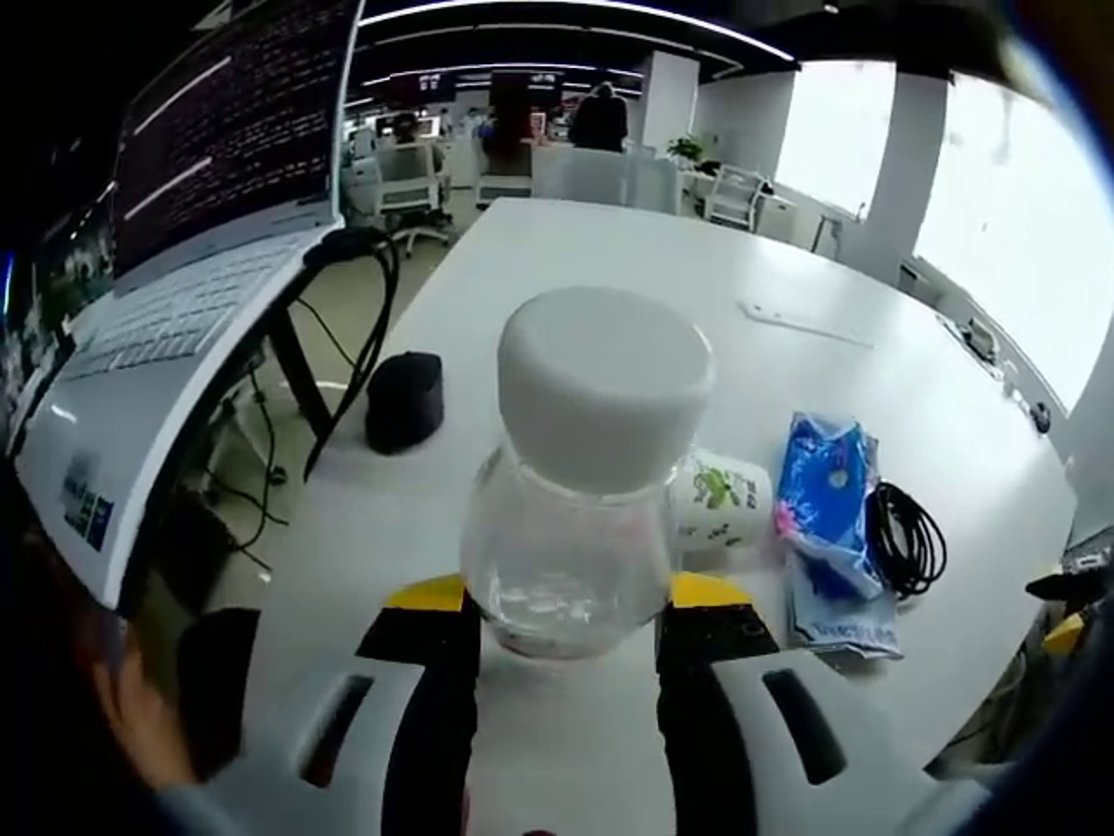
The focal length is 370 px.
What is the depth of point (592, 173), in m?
0.902
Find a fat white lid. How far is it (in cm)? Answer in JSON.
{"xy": [604, 373], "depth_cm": 5.1}
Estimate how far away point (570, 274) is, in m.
0.487
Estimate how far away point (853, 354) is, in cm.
43.8
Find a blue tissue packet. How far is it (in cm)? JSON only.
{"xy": [825, 486], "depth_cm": 22.1}
